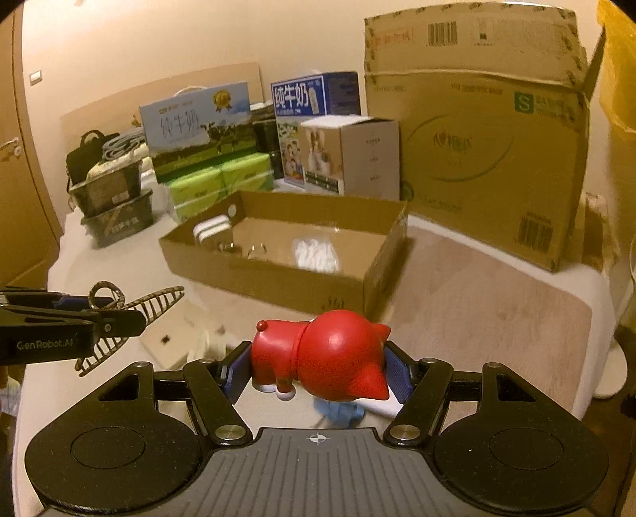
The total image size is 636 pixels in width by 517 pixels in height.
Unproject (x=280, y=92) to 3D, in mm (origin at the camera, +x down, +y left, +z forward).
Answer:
(-438, 91, 611)

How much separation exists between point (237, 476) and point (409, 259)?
403mm

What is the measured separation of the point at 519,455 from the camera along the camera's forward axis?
0.137 ft

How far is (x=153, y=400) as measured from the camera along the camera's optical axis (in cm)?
6.4

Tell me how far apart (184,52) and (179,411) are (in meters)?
1.95

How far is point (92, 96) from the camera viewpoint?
3.500ft

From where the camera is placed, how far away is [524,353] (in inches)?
9.91

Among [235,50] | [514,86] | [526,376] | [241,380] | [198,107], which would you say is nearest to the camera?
[241,380]

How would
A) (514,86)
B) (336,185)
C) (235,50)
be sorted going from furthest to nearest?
(235,50)
(336,185)
(514,86)

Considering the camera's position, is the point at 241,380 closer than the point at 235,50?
Yes

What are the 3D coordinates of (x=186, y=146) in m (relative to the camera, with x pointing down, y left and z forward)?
(-0.302, 0.309, 0.605)

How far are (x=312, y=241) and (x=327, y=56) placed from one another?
4.192ft

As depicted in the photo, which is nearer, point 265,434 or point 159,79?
point 265,434

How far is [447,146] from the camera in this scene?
41.0 cm

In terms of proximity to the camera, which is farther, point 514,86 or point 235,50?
point 235,50

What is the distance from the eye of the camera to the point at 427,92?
38.5 cm

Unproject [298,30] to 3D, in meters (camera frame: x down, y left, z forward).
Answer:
(-1.312, 0.105, 1.194)

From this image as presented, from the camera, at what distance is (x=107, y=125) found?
1.18 metres

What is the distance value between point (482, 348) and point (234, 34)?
2118 millimetres

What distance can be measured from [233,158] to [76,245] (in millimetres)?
518

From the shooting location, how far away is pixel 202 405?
0.07m

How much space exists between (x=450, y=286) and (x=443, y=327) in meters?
0.08

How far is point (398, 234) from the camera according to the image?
1.302 feet
